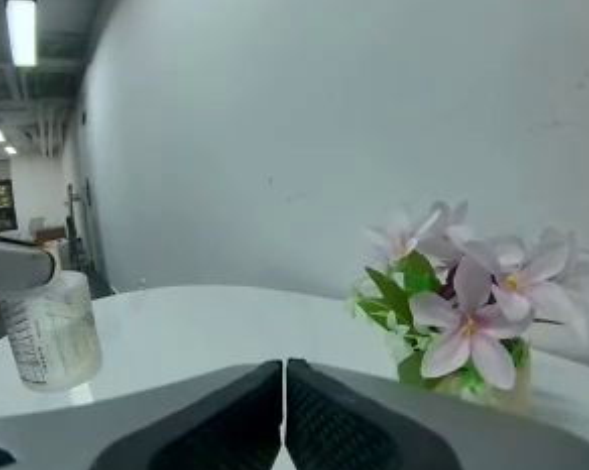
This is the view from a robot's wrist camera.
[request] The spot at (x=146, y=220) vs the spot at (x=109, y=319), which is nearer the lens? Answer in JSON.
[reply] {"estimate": "spot at (x=109, y=319)"}
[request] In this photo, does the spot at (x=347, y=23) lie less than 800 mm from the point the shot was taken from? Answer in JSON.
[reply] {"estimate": true}
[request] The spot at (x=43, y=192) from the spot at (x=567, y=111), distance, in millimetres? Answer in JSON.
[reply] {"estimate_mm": 4853}
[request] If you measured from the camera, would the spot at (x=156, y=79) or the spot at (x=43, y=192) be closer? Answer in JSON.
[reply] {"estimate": "spot at (x=156, y=79)"}
